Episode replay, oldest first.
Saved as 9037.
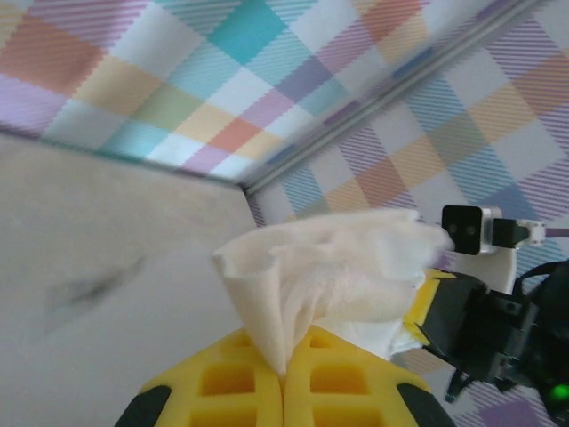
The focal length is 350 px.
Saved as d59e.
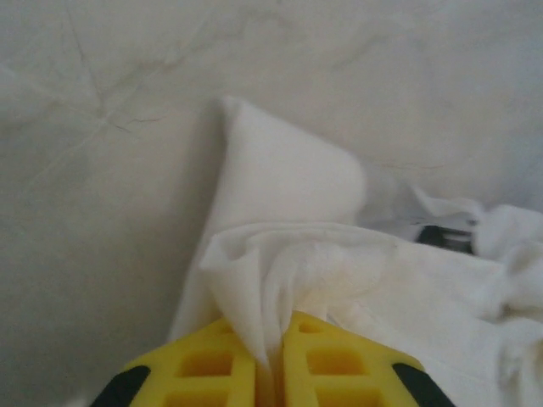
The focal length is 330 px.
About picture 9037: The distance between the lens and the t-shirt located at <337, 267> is 4.0 inches.
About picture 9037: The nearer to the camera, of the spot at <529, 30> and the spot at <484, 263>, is the spot at <484, 263>.
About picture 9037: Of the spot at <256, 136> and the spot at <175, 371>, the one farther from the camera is the spot at <256, 136>.
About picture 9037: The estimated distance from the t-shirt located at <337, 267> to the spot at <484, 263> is 9.6 inches.
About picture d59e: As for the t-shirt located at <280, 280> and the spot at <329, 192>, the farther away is the spot at <329, 192>.
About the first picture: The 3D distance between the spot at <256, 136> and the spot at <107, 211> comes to 13.5 inches.
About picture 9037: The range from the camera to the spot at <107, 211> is 20.2 inches.
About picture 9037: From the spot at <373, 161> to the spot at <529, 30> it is 14.5 inches.
